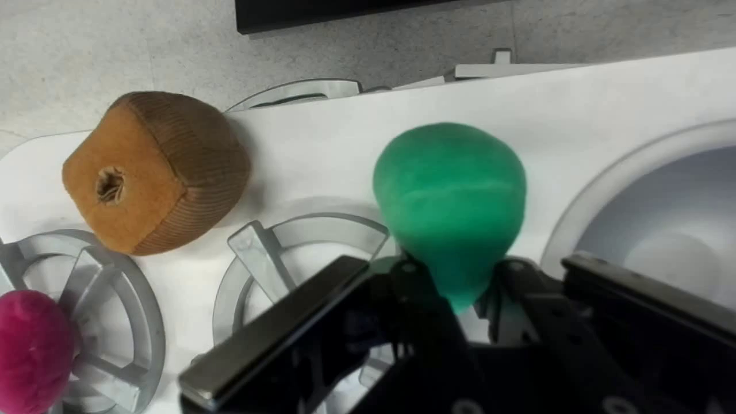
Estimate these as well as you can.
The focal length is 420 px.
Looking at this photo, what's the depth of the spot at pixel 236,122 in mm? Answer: about 244 millimetres
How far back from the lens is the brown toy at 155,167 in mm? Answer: about 184 millimetres
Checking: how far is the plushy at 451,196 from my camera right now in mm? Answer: about 129 millimetres
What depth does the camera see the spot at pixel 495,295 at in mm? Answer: about 122 millimetres
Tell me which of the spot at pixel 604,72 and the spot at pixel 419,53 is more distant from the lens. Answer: the spot at pixel 419,53
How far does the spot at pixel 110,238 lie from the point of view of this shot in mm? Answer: about 194 millimetres
